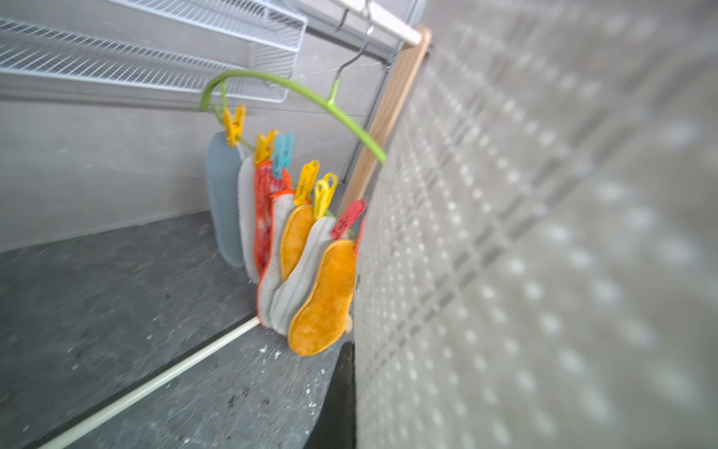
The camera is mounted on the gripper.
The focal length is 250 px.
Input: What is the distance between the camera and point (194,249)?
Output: 492 mm
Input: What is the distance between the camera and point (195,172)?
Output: 539 mm
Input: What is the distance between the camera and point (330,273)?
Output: 314 mm
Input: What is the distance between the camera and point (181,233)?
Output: 507 mm
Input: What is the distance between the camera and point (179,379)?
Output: 342 mm
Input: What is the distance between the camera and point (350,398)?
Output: 69 mm
